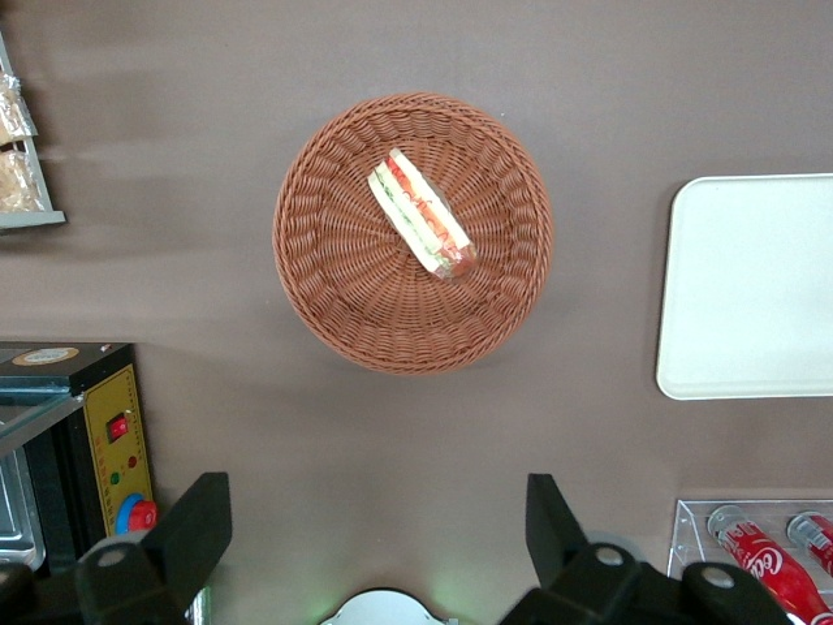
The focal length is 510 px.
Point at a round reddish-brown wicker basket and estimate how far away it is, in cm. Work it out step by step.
Position in the image: (326, 261)
Edges: (272, 233), (552, 233)
Apparent span = 552 - 272 = 280 px
Real span: about 29.2 cm
Distance from the camera = focal length * real span / apparent span = 510 * 29.2 / 280 = 53.2 cm
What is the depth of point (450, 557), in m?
0.693
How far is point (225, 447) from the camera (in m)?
0.654
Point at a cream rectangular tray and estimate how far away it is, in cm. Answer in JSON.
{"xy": [749, 287], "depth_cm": 59.1}
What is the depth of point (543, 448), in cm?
64.9
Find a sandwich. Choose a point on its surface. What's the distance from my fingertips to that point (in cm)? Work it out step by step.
Where the fingertips would meet: at (382, 481), depth: about 16.3 cm
Sandwich: at (419, 212), depth: about 47.7 cm
Forward = object depth - fingertip depth = 47.7 - 16.3 = 31.4 cm
Right of the fingertips: about 1.2 cm
Down from the fingertips: about -15.3 cm
Total distance = sqrt(forward^2 + right^2 + down^2) = sqrt(31.4^2 + 1.2^2 + (-15.3)^2) = 34.9 cm
